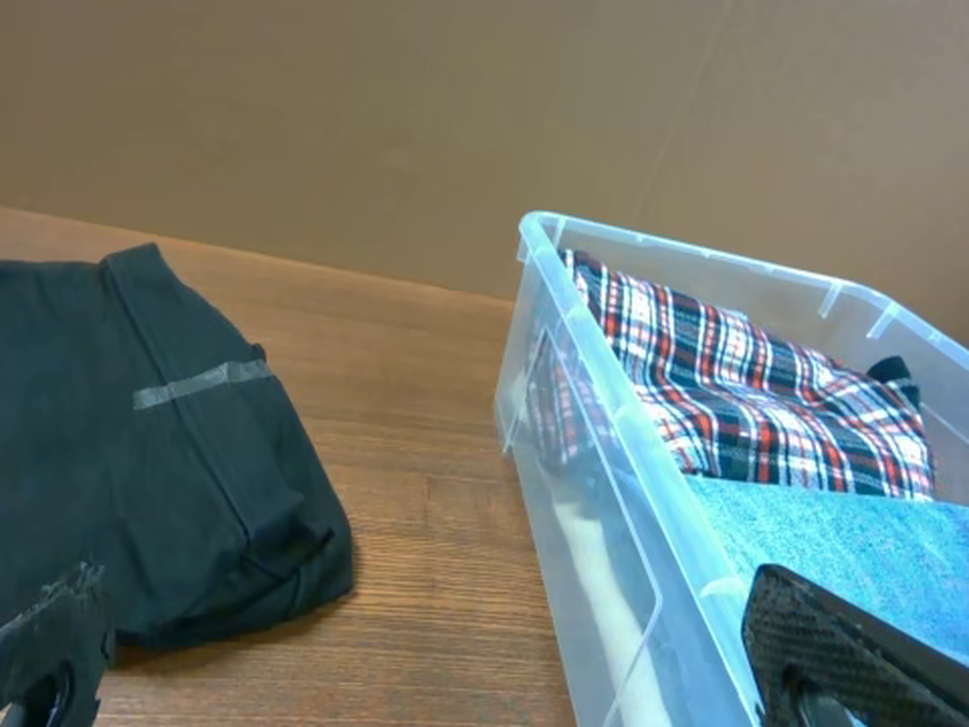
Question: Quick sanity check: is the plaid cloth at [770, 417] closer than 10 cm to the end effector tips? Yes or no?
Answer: no

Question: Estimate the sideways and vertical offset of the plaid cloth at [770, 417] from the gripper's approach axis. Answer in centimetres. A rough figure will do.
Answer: right: 18 cm, down: 11 cm

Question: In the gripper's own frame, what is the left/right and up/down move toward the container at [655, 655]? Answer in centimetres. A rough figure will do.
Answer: right: 7 cm, down: 10 cm

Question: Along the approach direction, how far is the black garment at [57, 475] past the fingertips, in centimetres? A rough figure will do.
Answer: 15 cm

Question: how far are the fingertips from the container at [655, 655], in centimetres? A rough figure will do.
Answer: 15 cm

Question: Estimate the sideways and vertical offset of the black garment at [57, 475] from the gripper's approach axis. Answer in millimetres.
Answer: left: 157 mm, down: 89 mm

